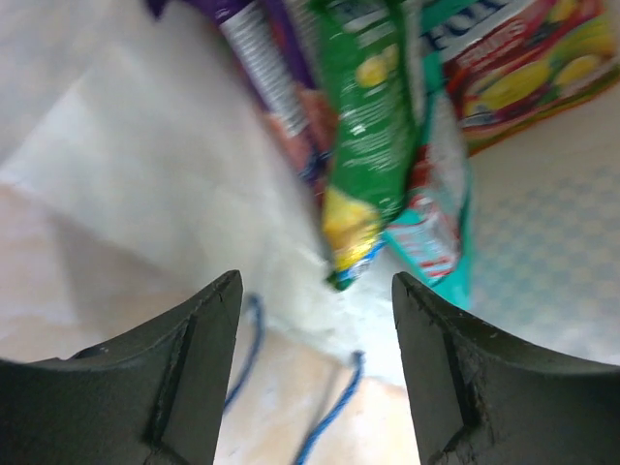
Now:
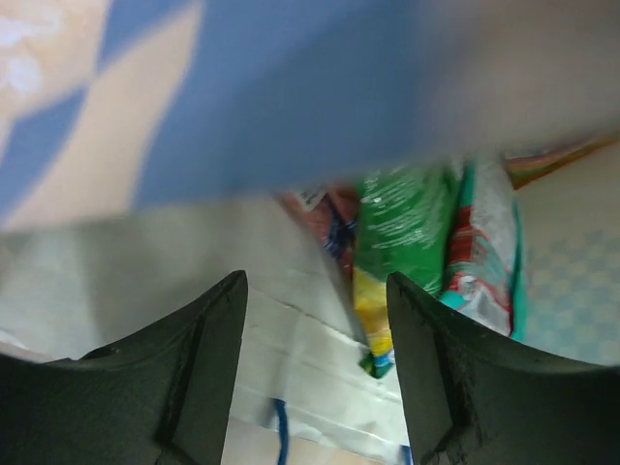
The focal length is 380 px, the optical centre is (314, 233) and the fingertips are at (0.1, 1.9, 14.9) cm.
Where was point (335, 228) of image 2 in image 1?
[312, 157]
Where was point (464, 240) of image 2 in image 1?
[422, 171]
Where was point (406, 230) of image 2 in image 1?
[374, 149]
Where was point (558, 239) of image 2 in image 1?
[502, 198]
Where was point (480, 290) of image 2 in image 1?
[435, 213]
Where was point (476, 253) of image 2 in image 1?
[430, 183]
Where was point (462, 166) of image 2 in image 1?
[424, 113]
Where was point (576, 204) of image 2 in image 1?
[517, 169]
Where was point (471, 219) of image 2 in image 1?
[429, 154]
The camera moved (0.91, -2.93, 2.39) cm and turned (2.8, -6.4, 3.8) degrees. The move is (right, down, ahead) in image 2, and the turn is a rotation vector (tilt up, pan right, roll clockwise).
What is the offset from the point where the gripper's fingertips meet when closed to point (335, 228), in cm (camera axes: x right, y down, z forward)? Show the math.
Match in image 1: (312, 157)
Lens distortion: small
Corrected for the turn = (312, 157) rotated by (-2.8, 6.4, -3.8) degrees = (350, 175)
Parallax in y = 175 − 228 = -53 px
Pixels from centre = 175 − 233 = -58 px
Depth = (focal length × move down − pixels from centre × move ahead) ÷ parallax = (380 × (-2.93) − (-58) × 2.39) ÷ (-53) = (-1113.4 − (-138.62)) ÷ (-53) = -974.78 ÷ (-53) = 18.4 cm
Right of the camera = (x − centre x) × depth ÷ focal length = (335 − 314) × 18.4 ÷ 380 = 1.0 cm
Down from the camera = (y − centre y) × depth ÷ focal length = (228 − 233) × 18.4 ÷ 380 = -0.2 cm
From the fingertips = (right, down, depth) − fingertips = (1.0, -0.2, 18.4) − (0.1, 1.9, 14.9) = (0.9, -2.1, 3.5) cm
Would closing now pinch that exact spot? no
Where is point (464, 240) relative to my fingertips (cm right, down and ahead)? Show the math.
Match in image 1: (422, 171)
Lens distortion: small
Corrected for the turn = (422, 171) rotated by (-2.8, 6.4, -3.8) degrees = (465, 179)
Parallax in y = 179 − 240 = -61 px
Pixels from centre = 179 − 233 = -54 px
Depth = (focal length × move down − pixels from centre × move ahead) ÷ parallax = (380 × (-2.93) − (-54) × 2.39) ÷ (-61) = (-1113.4 − (-129.06)) ÷ (-61) = -984.34 ÷ (-61) = 16.1 cm
Right of the camera = (x − centre x) × depth ÷ focal length = (464 − 314) × 16.1 ÷ 380 = 6.4 cm
Down from the camera = (y − centre y) × depth ÷ focal length = (240 − 233) × 16.1 ÷ 380 = 0.3 cm
From the fingertips = (right, down, depth) − fingertips = (6.4, 0.3, 16.1) − (0.1, 1.9, 14.9) = (6.3, -1.6, 1.2) cm
Would closing now pinch that exact spot? no
